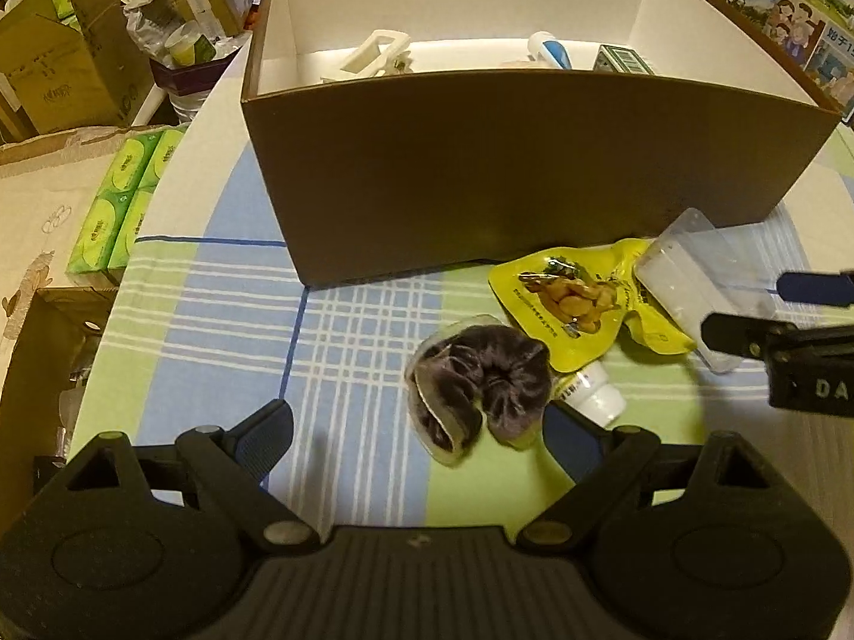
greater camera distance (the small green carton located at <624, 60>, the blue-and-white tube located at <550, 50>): The blue-and-white tube
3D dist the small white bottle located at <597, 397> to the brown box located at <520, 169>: 10.3 cm
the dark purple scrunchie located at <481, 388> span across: 6.3 cm
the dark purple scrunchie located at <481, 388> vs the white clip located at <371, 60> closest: The dark purple scrunchie
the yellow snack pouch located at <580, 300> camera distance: 20.3 cm
